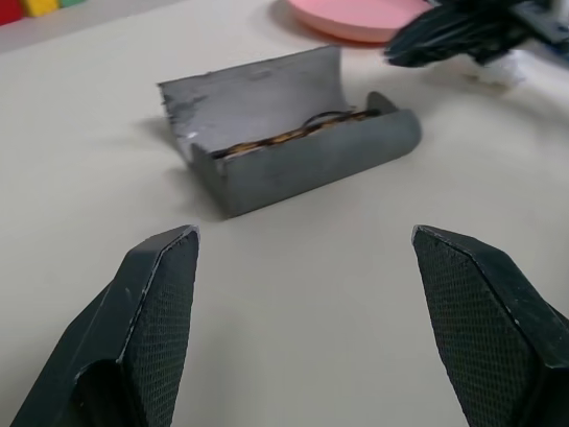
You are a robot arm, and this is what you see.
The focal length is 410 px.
depth gap the surface at (192,81) vs the surface at (475,307) ... 21.7 cm
distance camera to the surface at (307,212) ... 25.8 cm
the surface at (267,199) depth (from camera) ... 25.7 cm
the case @ (287,148) observed depth ... 25.9 cm
d(the case @ (287,148), the surface at (307,212)) ... 4.2 cm
